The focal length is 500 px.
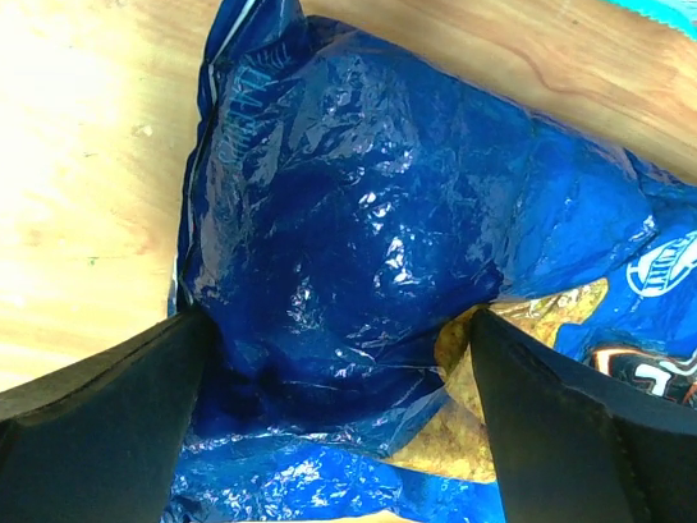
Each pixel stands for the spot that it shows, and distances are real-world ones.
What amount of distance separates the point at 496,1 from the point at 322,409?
115 millimetres

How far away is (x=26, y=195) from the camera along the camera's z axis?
132 mm

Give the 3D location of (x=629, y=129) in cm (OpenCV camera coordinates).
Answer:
(9.2, -4.3, 15.8)

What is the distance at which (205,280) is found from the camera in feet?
0.382

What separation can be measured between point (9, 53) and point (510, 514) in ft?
0.515

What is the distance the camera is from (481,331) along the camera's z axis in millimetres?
131

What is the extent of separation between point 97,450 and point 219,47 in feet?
0.269

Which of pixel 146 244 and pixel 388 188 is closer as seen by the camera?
pixel 388 188

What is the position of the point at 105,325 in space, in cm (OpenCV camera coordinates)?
(-7.6, 2.0, 15.7)

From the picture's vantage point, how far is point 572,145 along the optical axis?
0.409 ft

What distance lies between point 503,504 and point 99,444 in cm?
9.1

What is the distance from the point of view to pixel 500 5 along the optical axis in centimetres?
13.1

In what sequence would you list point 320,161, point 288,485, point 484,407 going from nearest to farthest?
point 320,161
point 484,407
point 288,485

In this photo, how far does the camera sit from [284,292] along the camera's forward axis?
11.2 centimetres

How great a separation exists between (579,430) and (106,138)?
0.126m

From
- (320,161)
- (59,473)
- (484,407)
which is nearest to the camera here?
(59,473)

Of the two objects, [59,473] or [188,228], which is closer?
[59,473]

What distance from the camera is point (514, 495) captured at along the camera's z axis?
11.0 centimetres

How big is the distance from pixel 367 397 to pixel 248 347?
0.031m

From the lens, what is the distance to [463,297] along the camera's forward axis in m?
0.119

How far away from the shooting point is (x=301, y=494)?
0.159 meters

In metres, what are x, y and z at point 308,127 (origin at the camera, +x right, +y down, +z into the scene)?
(-0.008, -0.027, 0.101)
